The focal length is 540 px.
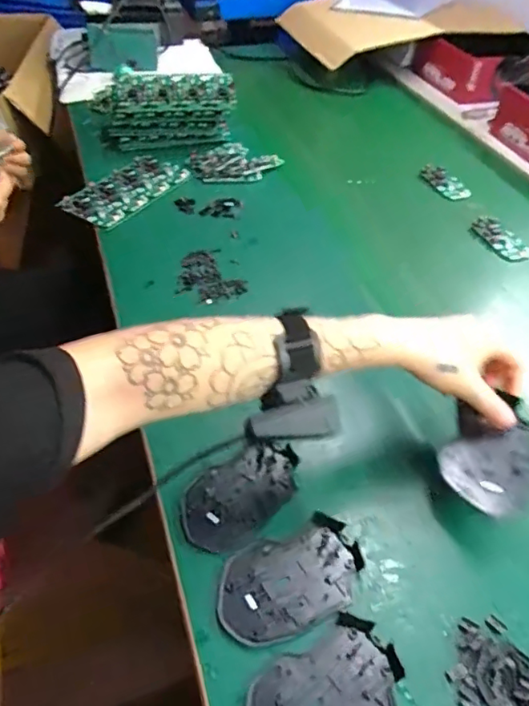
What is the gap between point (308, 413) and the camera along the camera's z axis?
41.6cm

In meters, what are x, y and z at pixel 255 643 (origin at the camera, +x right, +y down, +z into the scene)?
(-0.007, 0.210, 0.397)

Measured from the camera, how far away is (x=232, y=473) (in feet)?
1.611

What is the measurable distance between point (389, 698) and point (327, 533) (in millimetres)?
120

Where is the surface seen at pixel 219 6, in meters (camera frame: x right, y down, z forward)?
(-0.121, -0.921, 1.428)

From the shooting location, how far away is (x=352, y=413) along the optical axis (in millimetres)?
617

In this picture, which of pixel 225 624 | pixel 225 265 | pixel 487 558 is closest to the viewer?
pixel 225 624

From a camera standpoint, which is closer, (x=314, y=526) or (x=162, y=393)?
(x=162, y=393)

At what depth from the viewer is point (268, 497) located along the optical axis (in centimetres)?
47.7

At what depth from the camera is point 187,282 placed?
68.3 cm

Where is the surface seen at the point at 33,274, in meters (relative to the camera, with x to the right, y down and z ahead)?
(-0.388, -0.132, 0.905)

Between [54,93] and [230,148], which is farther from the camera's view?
[54,93]

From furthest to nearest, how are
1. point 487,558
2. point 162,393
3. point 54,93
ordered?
1. point 54,93
2. point 487,558
3. point 162,393

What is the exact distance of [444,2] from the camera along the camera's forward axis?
4.267ft

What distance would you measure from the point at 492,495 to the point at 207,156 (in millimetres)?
667

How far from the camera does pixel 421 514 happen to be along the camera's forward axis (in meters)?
0.476

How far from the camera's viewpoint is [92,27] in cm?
111.1

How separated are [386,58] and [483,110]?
23.6 cm

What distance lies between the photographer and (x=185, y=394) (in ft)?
1.238

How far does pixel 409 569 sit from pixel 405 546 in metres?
0.019

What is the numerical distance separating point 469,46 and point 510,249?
24.43 inches

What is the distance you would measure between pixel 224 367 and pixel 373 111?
2.857 ft

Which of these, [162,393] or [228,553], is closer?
[162,393]
